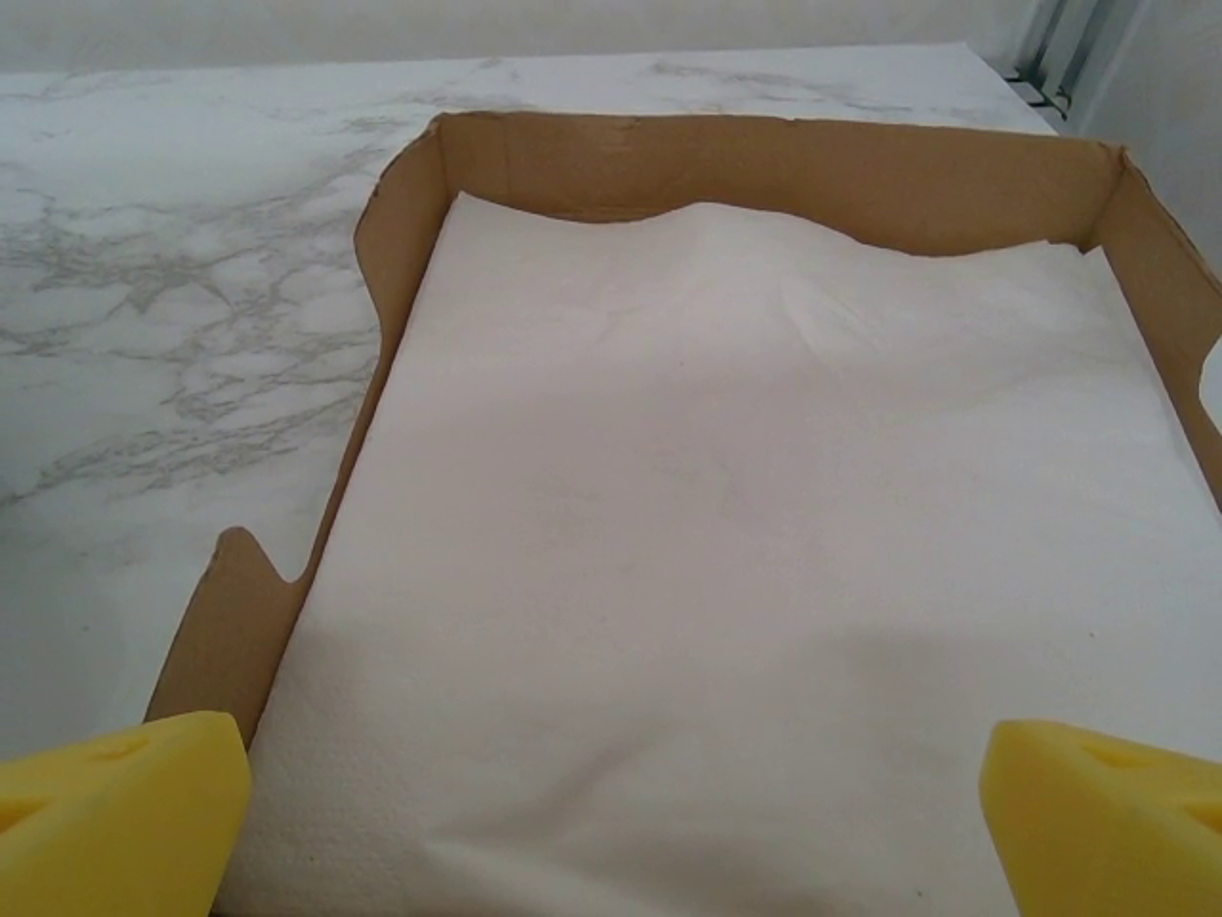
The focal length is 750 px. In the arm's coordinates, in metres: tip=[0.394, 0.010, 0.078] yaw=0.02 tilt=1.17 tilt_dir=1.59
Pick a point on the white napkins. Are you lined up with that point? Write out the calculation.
White napkins: at (764, 537)
Spot straight below the gripper: (614, 837)
Gap right in the image ≈ 0.031 m
Gap up in the image ≈ 0.059 m
Image right, in the arm's axes = (cos(yaw), sin(yaw)) = (cos(0.02), sin(0.02)) = (1.000, 0.020)
Image up, in the arm's axes = (-sin(yaw), cos(yaw)) = (-0.020, 1.000)
Move = gap right * image right + gap up * image up = 0.031 * (1.000, 0.020) + 0.059 * (-0.020, 1.000) = (0.030, 0.060) m
Goal = tip + move = (0.394, 0.010) + (0.030, 0.060) = (0.424, 0.070) m
Length of the move = sqrt(0.030^2 + 0.060^2) = 0.067 m
Lined up (within 0.02 m)? 0.067 >= 0.02, so no
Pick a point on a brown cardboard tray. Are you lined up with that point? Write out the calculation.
Brown cardboard tray: at (764, 170)
Spot straight below the gripper: (614, 837)
Gap right in the image ≈ 0.043 m
Gap up in the image ≈ 0.181 m
Image right, in the arm's axes = (cos(yaw), sin(yaw)) = (cos(0.02), sin(0.02)) = (1.000, 0.020)
Image up, in the arm's axes = (-sin(yaw), cos(yaw)) = (-0.020, 1.000)
Move = gap right * image right + gap up * image up = 0.043 * (1.000, 0.020) + 0.181 * (-0.020, 1.000) = (0.039, 0.182) m
Goal = tip + move = (0.394, 0.010) + (0.039, 0.182) = (0.433, 0.192) m
Length of the move = sqrt(0.039^2 + 0.182^2) = 0.186 m
Lined up (within 0.02 m)? 0.186 >= 0.02, so no
